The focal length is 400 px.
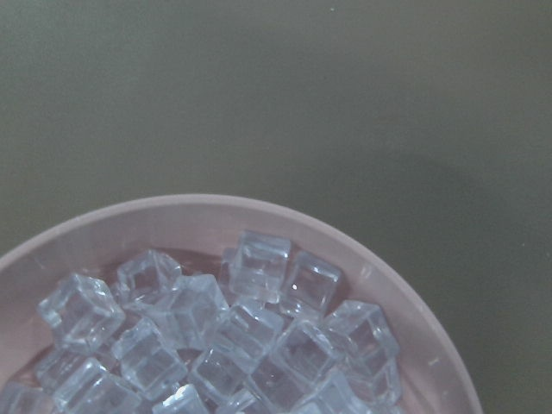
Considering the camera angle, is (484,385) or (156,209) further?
(484,385)

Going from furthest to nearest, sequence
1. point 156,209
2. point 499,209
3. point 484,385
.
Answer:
point 499,209
point 484,385
point 156,209

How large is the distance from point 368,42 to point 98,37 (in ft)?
0.573

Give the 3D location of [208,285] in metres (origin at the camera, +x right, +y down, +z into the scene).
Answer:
(-0.029, 0.033, 0.172)

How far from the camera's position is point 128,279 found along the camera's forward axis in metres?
0.172

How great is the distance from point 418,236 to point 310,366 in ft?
0.392

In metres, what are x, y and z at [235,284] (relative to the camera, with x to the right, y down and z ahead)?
(-0.018, 0.033, 0.175)

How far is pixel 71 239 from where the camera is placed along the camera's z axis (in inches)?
5.46

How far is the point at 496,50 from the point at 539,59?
0.034 metres

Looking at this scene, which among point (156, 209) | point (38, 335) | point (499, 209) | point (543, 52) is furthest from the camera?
point (543, 52)

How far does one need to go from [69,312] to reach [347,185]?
16.6 cm

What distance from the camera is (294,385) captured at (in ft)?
0.562

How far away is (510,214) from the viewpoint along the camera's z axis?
26.3 cm

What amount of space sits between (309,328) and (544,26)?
28.8 centimetres

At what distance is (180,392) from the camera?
0.548ft

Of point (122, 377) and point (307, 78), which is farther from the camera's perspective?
point (307, 78)

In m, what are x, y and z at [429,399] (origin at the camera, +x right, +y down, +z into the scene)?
(0.069, 0.086, 0.180)

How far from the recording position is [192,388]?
0.550 feet

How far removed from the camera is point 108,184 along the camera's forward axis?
0.234 meters

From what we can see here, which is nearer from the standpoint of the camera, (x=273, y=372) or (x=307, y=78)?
(x=273, y=372)

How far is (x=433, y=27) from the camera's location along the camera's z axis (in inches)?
11.07

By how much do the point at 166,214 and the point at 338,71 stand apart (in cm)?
17.0

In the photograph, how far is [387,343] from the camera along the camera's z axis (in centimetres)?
17.3
